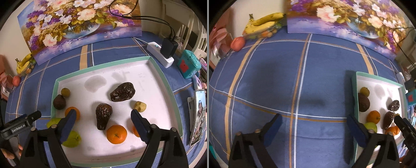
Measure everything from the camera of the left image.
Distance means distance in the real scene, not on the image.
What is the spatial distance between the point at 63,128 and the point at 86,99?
0.418 ft

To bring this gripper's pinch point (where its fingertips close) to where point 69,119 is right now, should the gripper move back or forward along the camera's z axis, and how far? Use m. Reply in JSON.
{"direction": "back", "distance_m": 0.047}

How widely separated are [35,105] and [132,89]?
1.064 ft

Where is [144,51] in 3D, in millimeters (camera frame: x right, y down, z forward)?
(162, -146, 250)

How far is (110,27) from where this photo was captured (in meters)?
0.268

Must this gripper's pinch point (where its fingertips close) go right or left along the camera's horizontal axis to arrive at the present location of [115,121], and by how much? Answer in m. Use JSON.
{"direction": "right", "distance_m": 0.026}

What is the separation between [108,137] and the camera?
125 millimetres

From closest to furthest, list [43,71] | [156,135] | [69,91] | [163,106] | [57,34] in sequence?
[156,135] < [163,106] < [69,91] < [57,34] < [43,71]

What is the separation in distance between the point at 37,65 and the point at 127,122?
54.4 centimetres

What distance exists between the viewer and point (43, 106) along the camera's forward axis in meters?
0.207

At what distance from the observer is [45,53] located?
30.3 cm

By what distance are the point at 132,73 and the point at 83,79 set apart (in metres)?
0.139

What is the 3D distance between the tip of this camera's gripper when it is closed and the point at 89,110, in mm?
61

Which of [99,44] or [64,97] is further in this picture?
[99,44]

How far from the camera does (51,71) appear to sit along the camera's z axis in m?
0.273

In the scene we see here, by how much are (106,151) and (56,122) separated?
12.1cm

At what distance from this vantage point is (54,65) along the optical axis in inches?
11.42

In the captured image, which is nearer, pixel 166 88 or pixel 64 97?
pixel 166 88

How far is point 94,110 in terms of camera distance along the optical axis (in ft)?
0.583

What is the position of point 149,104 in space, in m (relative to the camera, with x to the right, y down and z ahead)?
(0.108, 0.038, 0.160)

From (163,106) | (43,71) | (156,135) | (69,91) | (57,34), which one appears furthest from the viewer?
(43,71)

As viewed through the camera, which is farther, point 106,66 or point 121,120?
point 106,66

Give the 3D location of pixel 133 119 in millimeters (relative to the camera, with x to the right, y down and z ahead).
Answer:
(40, 40, 91)

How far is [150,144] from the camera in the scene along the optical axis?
0.043m

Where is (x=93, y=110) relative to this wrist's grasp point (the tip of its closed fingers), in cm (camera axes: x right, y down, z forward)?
(-2.2, 1.3, 4.8)

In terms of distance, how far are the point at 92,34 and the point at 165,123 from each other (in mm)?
403

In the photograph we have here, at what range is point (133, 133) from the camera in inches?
5.05
